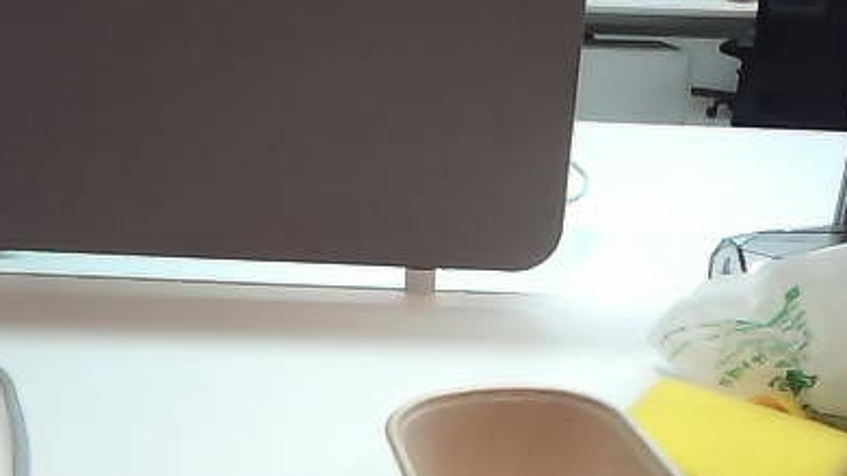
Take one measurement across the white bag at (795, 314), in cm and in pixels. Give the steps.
True size ≈ 7.6 cm
Opposite edges: (771, 393), (815, 253)
Apparent size = √((815 - 771)² + (393 - 253)²) = 147 px
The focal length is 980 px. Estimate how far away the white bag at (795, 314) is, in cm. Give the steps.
Distance = focal length · true size / apparent size = 980 · 7.6 / 147 = 50.7 cm
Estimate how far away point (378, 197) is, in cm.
68.2
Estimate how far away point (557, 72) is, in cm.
64.8
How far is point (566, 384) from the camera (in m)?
0.587
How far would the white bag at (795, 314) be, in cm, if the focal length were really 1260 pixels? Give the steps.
Distance = focal length · true size / apparent size = 1260 · 7.6 / 147 = 65.1 cm
